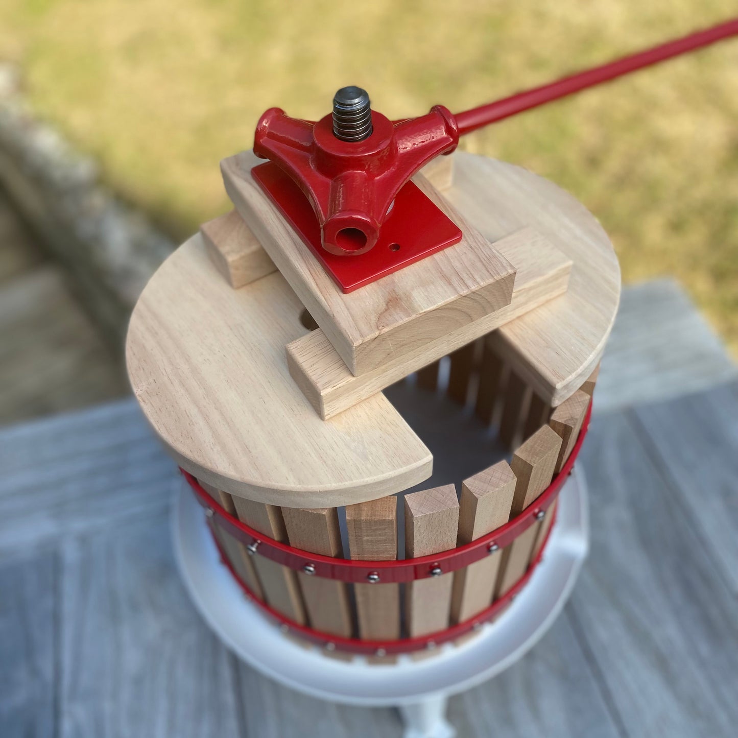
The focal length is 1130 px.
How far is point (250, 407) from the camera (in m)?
0.48
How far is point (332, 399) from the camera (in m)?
0.47
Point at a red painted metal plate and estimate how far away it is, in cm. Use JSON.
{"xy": [391, 244], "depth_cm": 47.3}
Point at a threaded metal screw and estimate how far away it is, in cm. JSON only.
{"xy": [351, 114], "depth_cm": 44.7}
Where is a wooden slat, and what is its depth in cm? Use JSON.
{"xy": [356, 388], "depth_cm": 46.8}
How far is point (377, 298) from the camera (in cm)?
45.9
